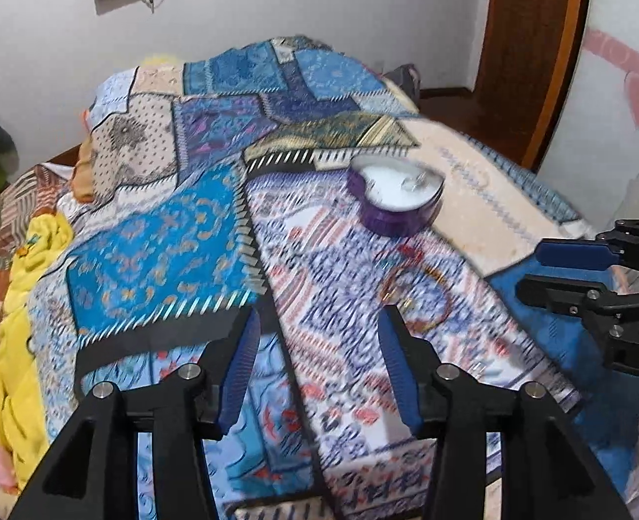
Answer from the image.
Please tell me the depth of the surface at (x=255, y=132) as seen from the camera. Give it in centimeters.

about 45.6cm

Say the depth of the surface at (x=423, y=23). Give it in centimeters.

about 135.9cm

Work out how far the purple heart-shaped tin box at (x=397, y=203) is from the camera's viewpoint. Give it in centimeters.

about 27.4cm

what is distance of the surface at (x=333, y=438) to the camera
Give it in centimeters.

about 16.5cm

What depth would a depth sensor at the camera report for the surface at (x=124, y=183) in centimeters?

about 44.5cm

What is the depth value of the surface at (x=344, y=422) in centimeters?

about 17.3cm

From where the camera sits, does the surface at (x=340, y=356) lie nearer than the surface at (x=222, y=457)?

no

